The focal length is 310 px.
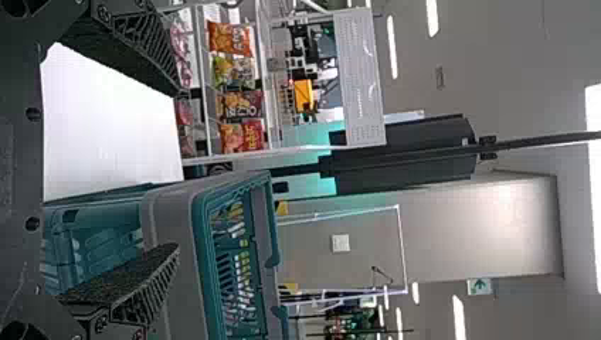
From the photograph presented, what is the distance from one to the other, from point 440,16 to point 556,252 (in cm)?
321.2

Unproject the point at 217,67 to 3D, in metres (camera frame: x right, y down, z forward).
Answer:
(-0.405, -0.496, 1.495)

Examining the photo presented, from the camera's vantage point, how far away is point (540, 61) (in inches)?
89.73

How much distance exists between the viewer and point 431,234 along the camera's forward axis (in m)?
2.247

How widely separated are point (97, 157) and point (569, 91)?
8.747 feet

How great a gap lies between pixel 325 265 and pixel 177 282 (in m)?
2.181

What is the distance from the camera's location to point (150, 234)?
0.888 feet

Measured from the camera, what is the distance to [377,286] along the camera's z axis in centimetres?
226.0

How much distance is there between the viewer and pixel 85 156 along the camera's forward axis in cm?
47.1

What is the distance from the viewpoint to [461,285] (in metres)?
3.837

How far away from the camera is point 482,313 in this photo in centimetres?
336.1

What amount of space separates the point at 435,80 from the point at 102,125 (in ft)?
14.787

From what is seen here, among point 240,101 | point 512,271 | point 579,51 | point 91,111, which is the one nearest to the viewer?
point 91,111

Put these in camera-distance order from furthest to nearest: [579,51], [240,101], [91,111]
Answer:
[579,51]
[240,101]
[91,111]

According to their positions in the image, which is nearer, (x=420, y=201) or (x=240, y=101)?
(x=240, y=101)

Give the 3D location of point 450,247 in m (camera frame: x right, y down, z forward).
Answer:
(1.094, 0.575, 2.235)

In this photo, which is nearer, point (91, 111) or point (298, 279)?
point (91, 111)

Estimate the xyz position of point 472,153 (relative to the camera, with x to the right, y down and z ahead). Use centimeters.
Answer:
(82.1, -7.2, 145.6)

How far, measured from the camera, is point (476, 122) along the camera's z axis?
3.230 m

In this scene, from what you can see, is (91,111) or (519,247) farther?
(519,247)

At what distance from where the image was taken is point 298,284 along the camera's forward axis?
93.36 inches

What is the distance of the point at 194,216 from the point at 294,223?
187.4 cm

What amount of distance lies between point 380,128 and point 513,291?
236.1 centimetres
